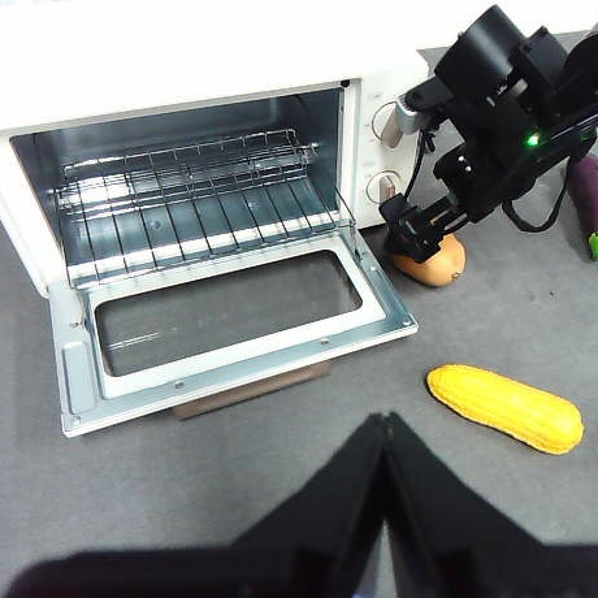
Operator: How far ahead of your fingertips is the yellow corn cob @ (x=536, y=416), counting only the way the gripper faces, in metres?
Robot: 0.316 metres more.
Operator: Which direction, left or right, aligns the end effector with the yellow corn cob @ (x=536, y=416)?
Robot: Going by the photo, right.
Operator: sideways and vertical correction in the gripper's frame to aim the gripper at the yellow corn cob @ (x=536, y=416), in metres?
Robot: Move 0.124 metres to the right and 0.177 metres down.
